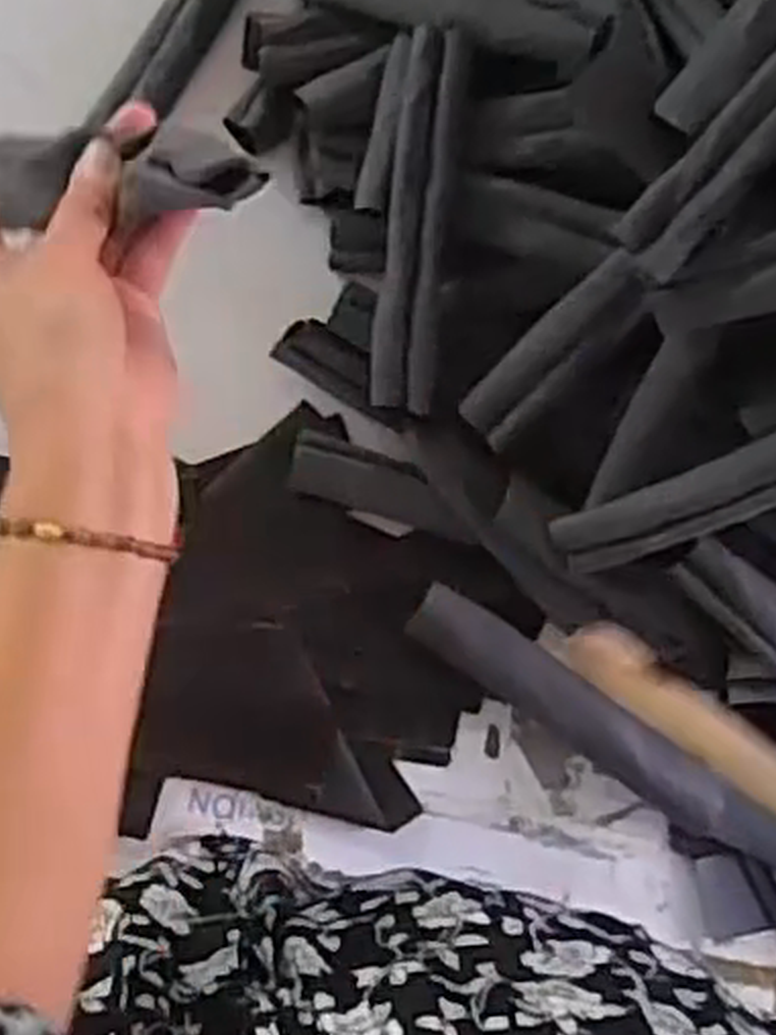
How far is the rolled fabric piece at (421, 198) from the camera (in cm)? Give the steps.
Opposite edges: (441, 31), (397, 415)
Real size ≈ 19.6 cm
Apparent size = √((441 − 397)² + (415 − 31)²) = 387 px
Focal length ≈ 1190 px
Depth = focal length × real size ÷ apparent size = 1190 × 19.6 ÷ 387 = 60.3 cm
